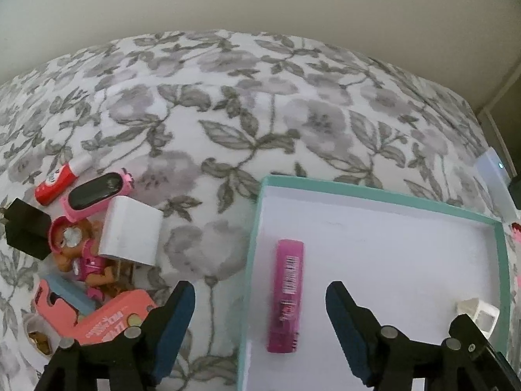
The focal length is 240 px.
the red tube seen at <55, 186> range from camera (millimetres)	172
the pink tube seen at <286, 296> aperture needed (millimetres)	20
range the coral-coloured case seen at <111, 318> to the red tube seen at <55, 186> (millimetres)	151
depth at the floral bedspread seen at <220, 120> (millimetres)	223
